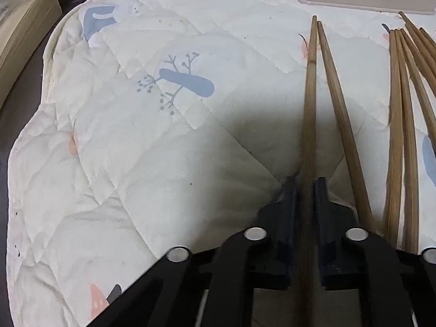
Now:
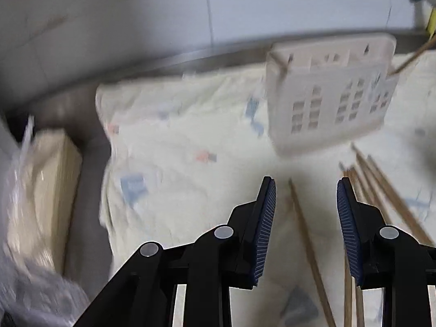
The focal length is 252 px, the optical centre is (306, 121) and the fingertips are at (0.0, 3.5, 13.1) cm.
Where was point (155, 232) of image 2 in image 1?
[101, 63]
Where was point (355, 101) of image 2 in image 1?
out of view
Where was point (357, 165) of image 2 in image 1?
[406, 31]
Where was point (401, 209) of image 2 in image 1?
out of view
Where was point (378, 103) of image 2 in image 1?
out of view
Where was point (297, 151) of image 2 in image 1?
[328, 0]
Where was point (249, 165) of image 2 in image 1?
[258, 5]
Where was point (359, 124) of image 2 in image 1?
out of view
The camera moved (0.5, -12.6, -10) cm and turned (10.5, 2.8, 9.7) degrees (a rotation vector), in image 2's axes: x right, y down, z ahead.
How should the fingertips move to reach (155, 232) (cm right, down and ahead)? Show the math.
Same point in image 1: (101, 63)
Lens distortion: too large to triangulate
Estimated depth ≈ 24.7 cm
Right of the camera ≈ -18.6 cm
Down from the camera ≈ 13.7 cm
From the fingertips = (right, down, depth) - fingertips = (-18.6, 13.7, 24.7) - (0.0, 3.5, 13.1) = (-18.6, 10.2, 11.6) cm
Would closing now pinch that exact spot? no
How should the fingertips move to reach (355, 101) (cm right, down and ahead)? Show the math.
Same point in image 1: out of view, so can't triangulate
Estimated depth ≈ 33.3 cm
Right of the camera ≈ 6.7 cm
Down from the camera ≈ -2.7 cm
From the fingertips = (right, down, depth) - fingertips = (6.7, -2.7, 33.3) - (0.0, 3.5, 13.1) = (6.7, -6.2, 20.2) cm
Would closing now pinch that exact spot? no
